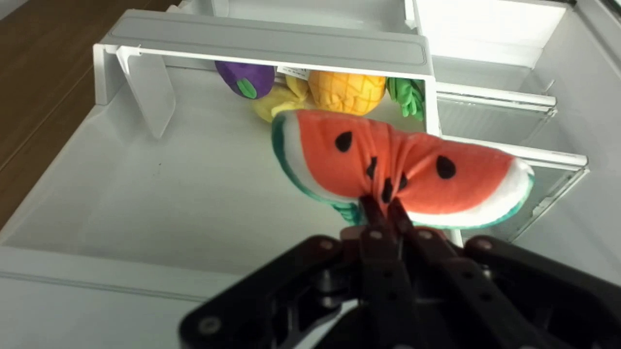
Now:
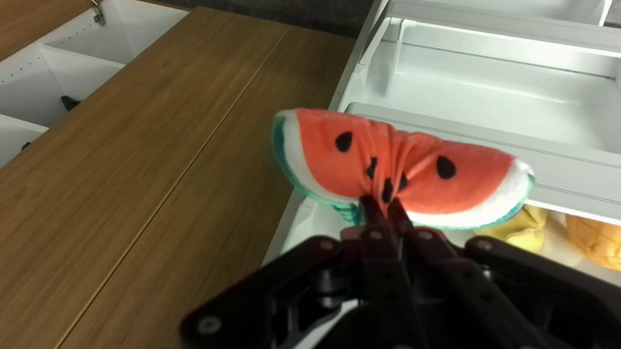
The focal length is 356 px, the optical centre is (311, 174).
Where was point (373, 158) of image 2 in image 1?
moved
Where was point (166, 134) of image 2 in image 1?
[23, 92]
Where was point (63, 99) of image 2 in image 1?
out of view
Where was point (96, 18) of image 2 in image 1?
out of view
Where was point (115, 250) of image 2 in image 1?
out of view
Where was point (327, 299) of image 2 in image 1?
on the gripper
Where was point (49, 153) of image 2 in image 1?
out of view
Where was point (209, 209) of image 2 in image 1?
hidden
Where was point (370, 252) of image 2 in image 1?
on the gripper
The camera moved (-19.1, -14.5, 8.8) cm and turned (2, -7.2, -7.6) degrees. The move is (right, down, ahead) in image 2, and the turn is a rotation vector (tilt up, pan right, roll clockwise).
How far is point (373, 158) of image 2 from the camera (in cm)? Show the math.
Match in image 1: it moved, so can't triangulate
Estimated depth ≈ 16.4 cm
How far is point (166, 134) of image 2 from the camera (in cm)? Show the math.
Match in image 1: (23, 92)
Lens distortion: small
Corrected for the turn = (23, 92) rotated by (-2, 7.2, 7.6) degrees = (103, 80)
Disparity in x = 103 - 166 = -63 px
Pixels from centre = 103 - 311 = -208 px
Depth = (focal length × move right - pixels from centre × move ahead) / disparity = (356 × (-19.1) - (-208) × 8.8) / (-63) = (-6799.6 - (-1830.4)) / (-63) = -4969.2 / (-63) = 78.9 cm
